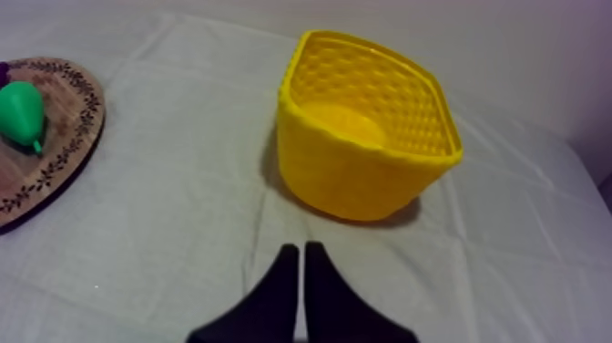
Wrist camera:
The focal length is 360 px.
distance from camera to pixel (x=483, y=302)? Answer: Its depth is about 33.1 centimetres.
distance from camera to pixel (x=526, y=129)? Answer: Its depth is about 67.8 centimetres.
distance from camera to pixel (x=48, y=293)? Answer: Its depth is about 21.0 centimetres.
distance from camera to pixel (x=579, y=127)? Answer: Its depth is about 71.3 centimetres.
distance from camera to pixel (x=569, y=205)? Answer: Its depth is about 52.7 centimetres.
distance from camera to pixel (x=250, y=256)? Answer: Its depth is about 29.9 centimetres.
